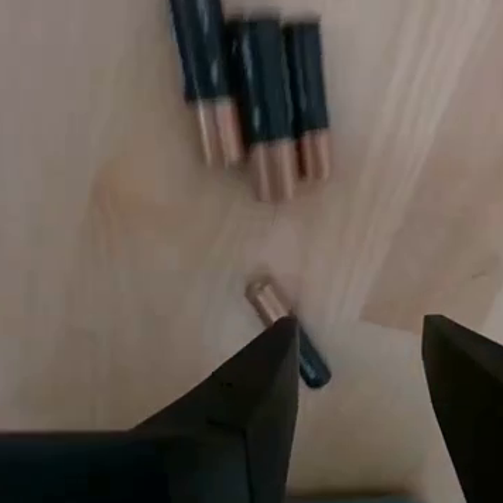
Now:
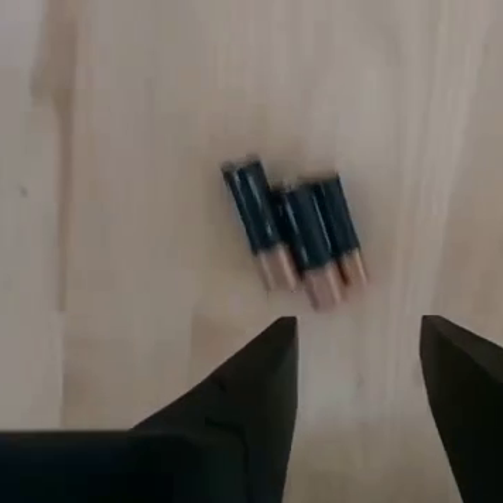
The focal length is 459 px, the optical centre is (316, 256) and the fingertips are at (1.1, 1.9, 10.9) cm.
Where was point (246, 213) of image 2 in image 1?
[185, 37]
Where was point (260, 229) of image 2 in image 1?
[203, 68]
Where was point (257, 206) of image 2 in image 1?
[202, 33]
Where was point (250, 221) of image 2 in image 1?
[190, 50]
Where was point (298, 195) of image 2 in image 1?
[262, 32]
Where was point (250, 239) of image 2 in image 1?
[187, 80]
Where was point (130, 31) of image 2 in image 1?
out of view
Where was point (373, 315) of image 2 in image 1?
[327, 225]
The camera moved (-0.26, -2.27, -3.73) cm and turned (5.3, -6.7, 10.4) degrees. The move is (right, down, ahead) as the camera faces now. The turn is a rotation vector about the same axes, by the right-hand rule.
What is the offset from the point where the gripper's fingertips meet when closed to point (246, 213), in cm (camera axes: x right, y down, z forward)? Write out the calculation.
In image 1: (185, 37)
Lens distortion: small
Without the rotation = (185, 37) rotated by (-5.3, 6.7, -10.4) degrees = (214, 113)
Parallax in y = 113 - 213 = -100 px
Pixels from centre = 113 - 256 = -143 px
Depth = (focal length * move down - pixels from centre * move ahead) / parallax = (459 * (-2.27) - (-143) * (-3.73)) / (-100) = (-1041.93 - 533.39) / (-100) = -1575.32 / (-100) = 15.8 cm
Right of the camera = (x - centre x) * depth / focal length = (246 - 316) * 15.8 / 459 = -2.4 cm
Down from the camera = (y - centre y) * depth / focal length = (213 - 256) * 15.8 / 459 = -1.5 cm
Offset = (right, down, depth) - fingertips = (-2.4, -1.5, 15.8) - (1.1, 1.9, 10.9) = (-3.5, -3.4, 4.9) cm
Would the fingertips close on that exact spot? no
